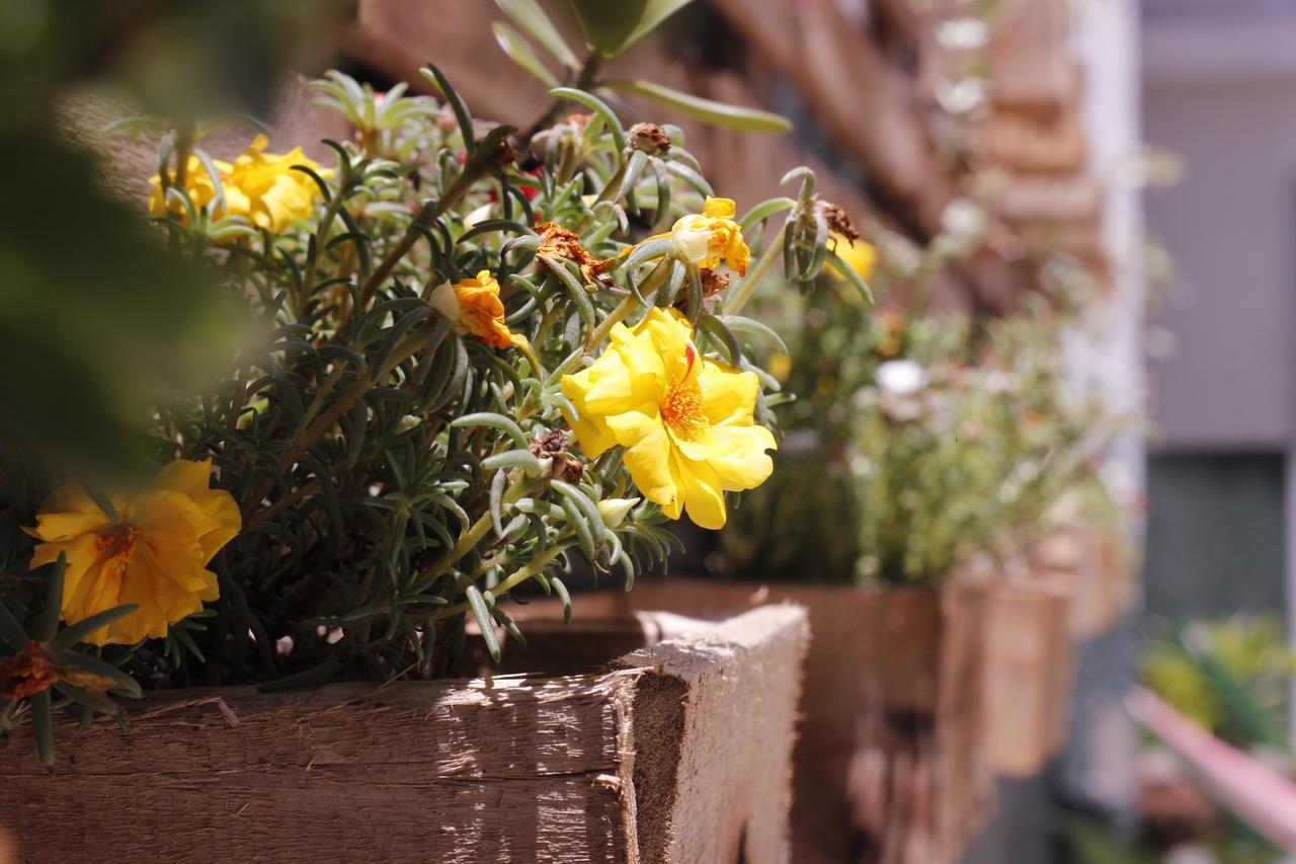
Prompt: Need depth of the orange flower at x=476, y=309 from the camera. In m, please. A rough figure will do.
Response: Looks like 0.36 m.

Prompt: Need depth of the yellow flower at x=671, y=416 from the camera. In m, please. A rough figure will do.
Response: Looks like 0.37 m.

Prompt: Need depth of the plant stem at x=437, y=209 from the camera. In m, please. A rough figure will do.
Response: Looks like 0.40 m.

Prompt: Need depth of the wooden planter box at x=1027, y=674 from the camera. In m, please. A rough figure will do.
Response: Looks like 1.01 m.

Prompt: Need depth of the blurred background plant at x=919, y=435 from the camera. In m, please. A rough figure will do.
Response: Looks like 0.82 m.

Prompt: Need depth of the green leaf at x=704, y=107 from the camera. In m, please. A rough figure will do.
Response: Looks like 0.44 m.

